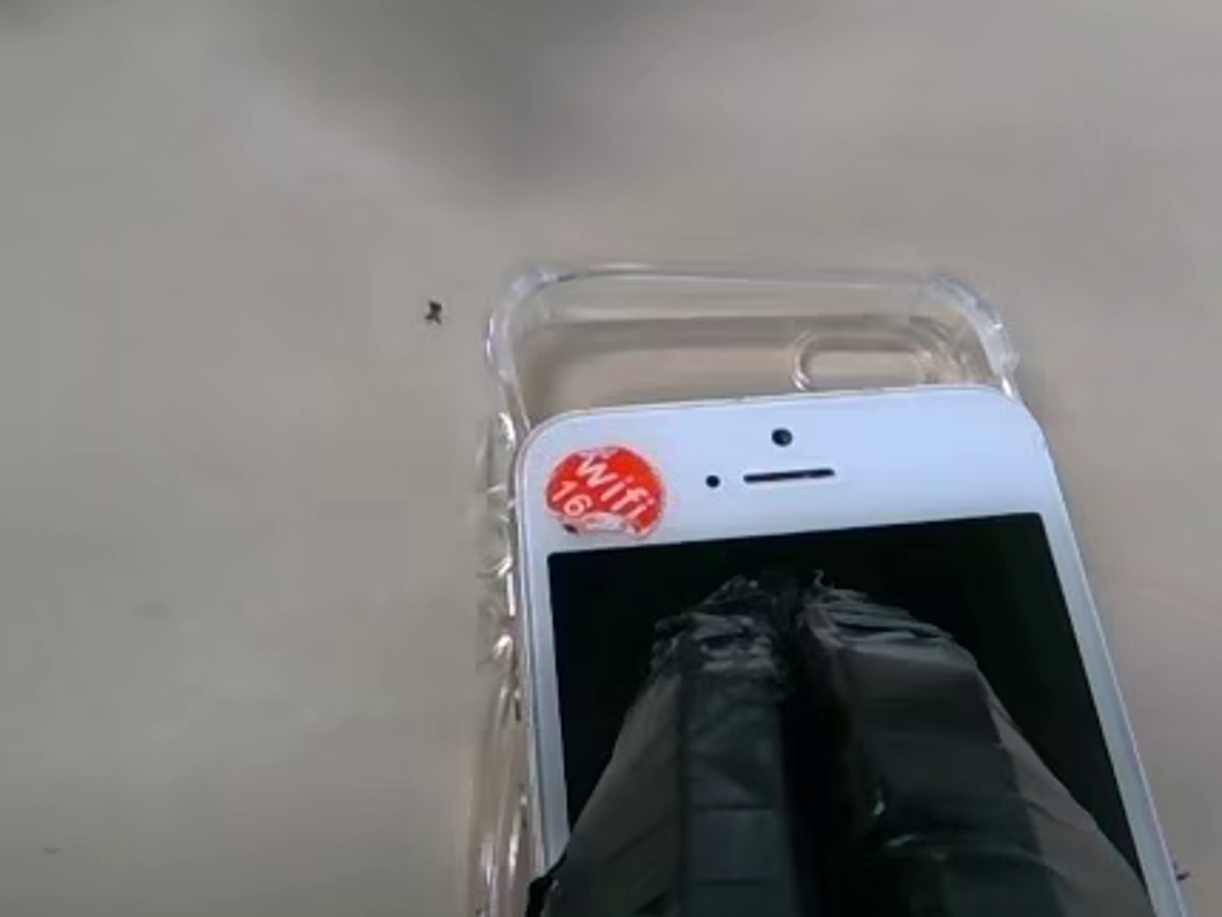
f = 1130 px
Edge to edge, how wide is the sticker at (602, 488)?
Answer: ~1.2 centimeters
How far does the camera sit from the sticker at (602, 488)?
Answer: ~11.4 centimeters
